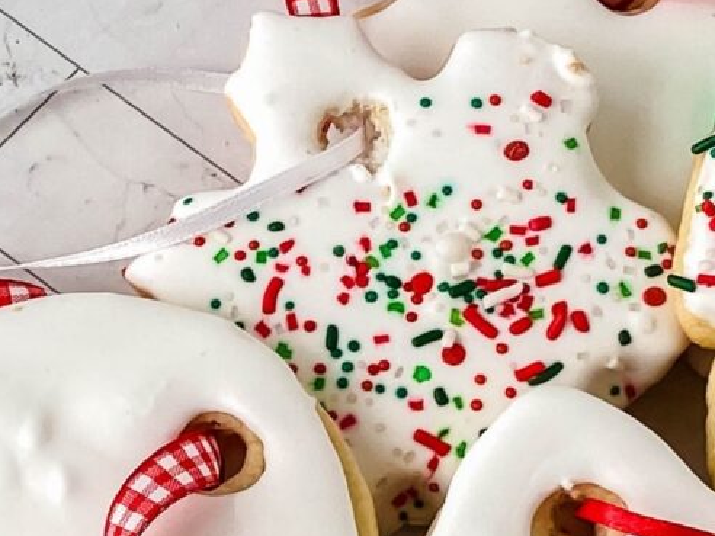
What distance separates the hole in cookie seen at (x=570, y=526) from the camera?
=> About 355 mm.
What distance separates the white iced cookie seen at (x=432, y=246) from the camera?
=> About 363 mm.
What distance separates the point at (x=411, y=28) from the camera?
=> About 378 mm.
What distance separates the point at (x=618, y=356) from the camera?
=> About 361 mm.
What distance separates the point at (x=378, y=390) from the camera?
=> About 359 mm.
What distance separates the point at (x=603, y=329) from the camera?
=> About 361 mm.
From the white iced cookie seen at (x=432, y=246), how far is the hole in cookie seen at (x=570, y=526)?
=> About 43 mm.
